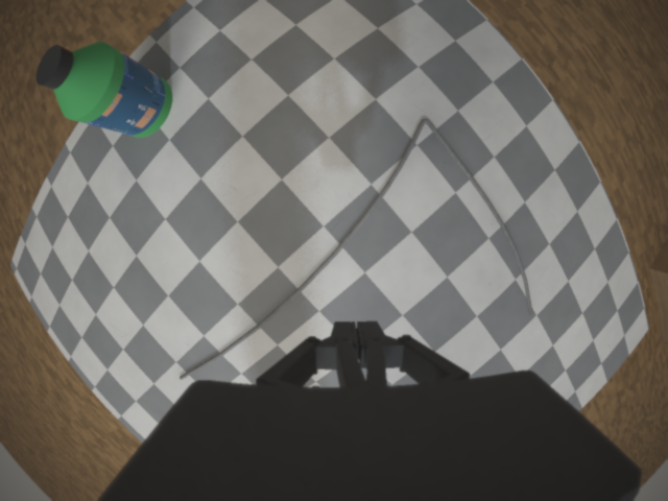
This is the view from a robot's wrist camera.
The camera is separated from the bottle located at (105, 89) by 153 millimeters.
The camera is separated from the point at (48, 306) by 281 millimeters.
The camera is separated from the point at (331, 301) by 270 millimeters.
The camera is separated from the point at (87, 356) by 290 millimeters.
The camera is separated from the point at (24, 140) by 938 millimeters.
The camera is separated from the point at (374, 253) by 262 millimeters.
